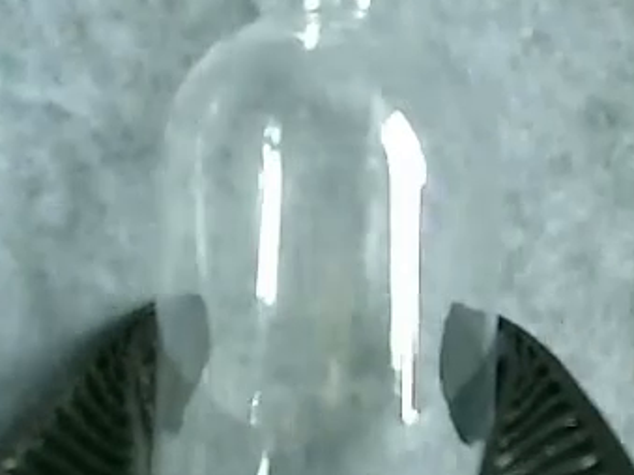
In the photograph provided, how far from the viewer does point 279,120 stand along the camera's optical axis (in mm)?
116

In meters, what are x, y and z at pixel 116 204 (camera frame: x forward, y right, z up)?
(0.119, -0.028, 0.005)

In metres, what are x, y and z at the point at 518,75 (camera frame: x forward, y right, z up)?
(0.134, 0.033, 0.026)

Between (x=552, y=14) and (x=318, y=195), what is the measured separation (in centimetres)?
5.1

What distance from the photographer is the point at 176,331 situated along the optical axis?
0.12 m

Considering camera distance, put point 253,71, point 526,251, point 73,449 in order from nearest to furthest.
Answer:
1. point 73,449
2. point 253,71
3. point 526,251

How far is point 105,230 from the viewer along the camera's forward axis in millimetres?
119

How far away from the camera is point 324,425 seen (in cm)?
12.3

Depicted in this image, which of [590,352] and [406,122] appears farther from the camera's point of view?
[590,352]

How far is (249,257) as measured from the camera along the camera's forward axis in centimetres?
11.8

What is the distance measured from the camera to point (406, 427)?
0.412 feet

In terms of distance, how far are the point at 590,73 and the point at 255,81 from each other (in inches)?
2.29

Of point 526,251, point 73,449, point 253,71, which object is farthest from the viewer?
point 526,251

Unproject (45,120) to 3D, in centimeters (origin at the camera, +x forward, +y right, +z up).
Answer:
(11.5, -3.7, 1.6)

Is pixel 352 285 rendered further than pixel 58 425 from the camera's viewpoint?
Yes

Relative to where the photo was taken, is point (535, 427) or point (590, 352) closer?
point (535, 427)

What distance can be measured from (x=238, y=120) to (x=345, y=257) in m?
0.02

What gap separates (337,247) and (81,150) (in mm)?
38

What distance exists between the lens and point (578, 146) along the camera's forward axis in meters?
0.14

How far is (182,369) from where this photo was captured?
0.12m

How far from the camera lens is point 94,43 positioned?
0.379ft

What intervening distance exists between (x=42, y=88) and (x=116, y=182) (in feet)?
0.05
